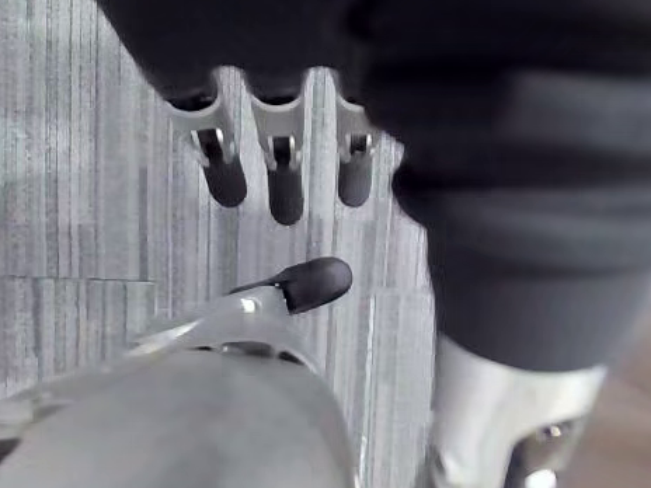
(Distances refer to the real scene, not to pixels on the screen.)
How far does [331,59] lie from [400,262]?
22.97 inches

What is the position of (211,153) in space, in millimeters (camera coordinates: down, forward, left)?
(-32, 156, 41)

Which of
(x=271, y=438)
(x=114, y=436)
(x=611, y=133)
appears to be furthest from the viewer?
(x=271, y=438)

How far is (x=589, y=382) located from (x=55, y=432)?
0.124 metres

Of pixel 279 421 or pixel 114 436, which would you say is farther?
pixel 279 421

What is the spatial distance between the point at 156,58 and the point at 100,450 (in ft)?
0.298

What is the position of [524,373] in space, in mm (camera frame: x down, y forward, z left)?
(20, 63, -30)

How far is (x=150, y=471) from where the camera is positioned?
9.7 centimetres

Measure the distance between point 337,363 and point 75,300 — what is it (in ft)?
1.228

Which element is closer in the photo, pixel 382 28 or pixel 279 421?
pixel 382 28

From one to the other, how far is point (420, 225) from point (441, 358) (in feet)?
0.079

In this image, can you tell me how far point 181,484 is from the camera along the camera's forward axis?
3.82 inches

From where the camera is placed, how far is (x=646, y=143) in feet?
0.158

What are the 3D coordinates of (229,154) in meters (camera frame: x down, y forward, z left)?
(-0.033, 0.160, 0.035)

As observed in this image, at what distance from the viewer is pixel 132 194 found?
1.895ft

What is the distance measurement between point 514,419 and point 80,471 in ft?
0.303

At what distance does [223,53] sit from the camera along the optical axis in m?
0.080

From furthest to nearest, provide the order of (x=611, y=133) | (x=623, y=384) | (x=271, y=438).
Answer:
1. (x=623, y=384)
2. (x=271, y=438)
3. (x=611, y=133)

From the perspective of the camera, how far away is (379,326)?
2.085 ft

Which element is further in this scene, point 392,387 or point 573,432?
point 392,387

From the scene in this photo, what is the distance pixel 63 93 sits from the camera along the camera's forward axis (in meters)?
0.562

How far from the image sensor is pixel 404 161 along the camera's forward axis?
0.223 ft

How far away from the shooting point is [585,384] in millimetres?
62
